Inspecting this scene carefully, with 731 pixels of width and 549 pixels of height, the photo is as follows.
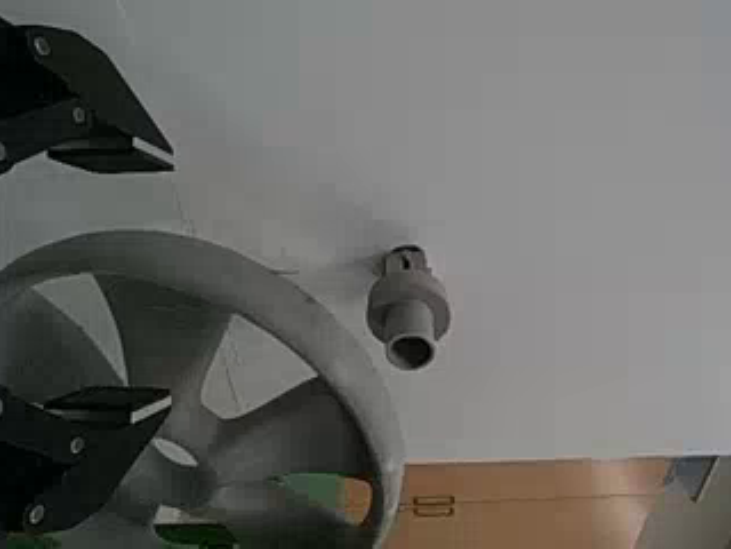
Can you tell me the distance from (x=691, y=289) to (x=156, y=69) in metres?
0.508

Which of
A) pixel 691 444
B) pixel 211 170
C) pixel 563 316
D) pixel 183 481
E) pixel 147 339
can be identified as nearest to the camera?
pixel 147 339

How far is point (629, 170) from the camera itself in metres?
0.404

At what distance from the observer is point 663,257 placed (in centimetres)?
44.6

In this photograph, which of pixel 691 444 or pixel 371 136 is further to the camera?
pixel 691 444

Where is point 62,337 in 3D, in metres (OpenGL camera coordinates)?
(-0.191, -0.040, -0.316)

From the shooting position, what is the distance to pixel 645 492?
1441mm

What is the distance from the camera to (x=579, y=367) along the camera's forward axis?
519 mm

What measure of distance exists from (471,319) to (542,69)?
0.234 metres

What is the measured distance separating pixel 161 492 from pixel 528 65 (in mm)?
402

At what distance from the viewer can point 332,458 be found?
0.308 metres

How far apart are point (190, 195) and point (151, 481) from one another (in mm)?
227

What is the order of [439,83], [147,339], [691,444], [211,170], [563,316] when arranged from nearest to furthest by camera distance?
[147,339], [439,83], [211,170], [563,316], [691,444]

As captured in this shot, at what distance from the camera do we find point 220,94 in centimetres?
38.4

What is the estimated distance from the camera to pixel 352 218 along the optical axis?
1.423 feet

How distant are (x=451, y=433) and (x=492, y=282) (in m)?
0.216

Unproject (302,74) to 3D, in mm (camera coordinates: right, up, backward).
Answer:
(-47, 151, -375)

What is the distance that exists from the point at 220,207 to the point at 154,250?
19.3 centimetres

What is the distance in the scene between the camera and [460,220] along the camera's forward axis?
43.2 cm

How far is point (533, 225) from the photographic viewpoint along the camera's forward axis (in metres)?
0.432

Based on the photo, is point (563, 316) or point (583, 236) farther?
point (563, 316)

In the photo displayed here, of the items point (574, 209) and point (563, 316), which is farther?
point (563, 316)

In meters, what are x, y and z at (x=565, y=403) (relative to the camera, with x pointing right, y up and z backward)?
(0.227, -0.146, -0.549)
